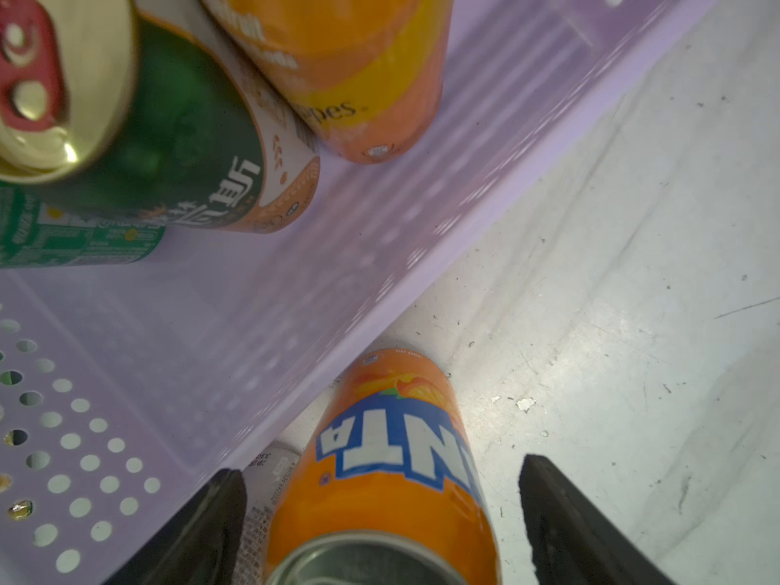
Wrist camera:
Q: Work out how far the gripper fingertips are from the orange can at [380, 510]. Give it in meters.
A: Estimated at 0.022 meters.
